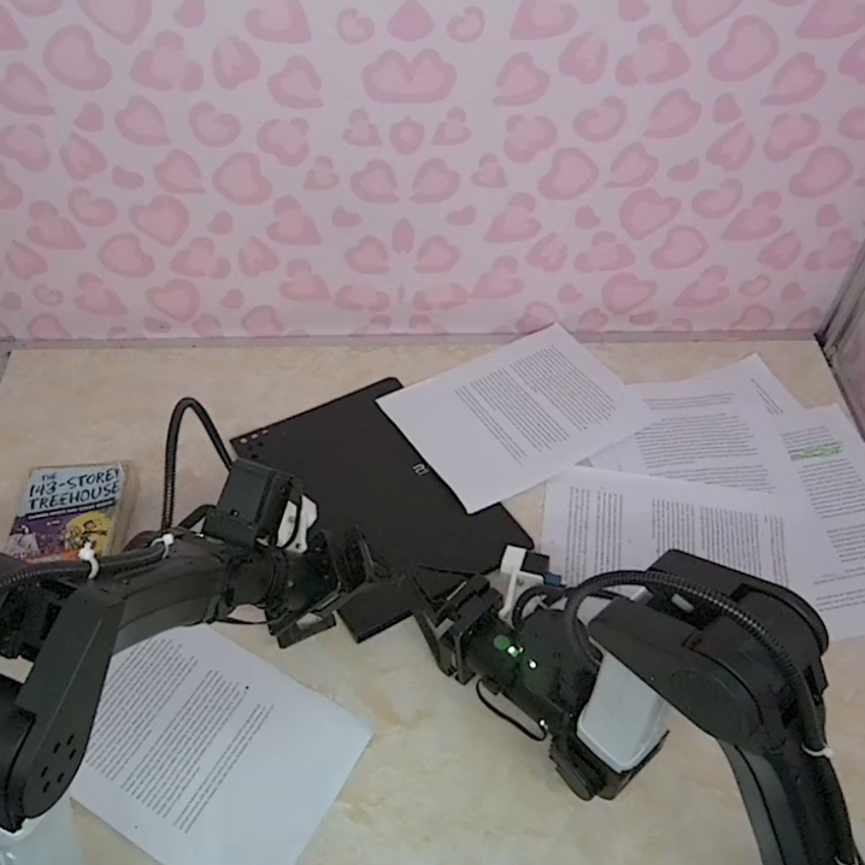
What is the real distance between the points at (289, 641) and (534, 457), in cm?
38.8
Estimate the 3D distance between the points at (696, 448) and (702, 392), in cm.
10.2
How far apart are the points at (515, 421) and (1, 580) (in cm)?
74.4
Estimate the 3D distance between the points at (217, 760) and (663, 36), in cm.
87.1
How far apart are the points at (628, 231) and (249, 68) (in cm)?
51.0
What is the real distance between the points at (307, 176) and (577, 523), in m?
0.519
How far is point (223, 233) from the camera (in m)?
1.133
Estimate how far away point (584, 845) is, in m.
0.827
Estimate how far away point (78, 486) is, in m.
1.053
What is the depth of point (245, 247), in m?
1.155
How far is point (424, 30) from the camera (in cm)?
95.1
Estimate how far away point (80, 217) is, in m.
1.117
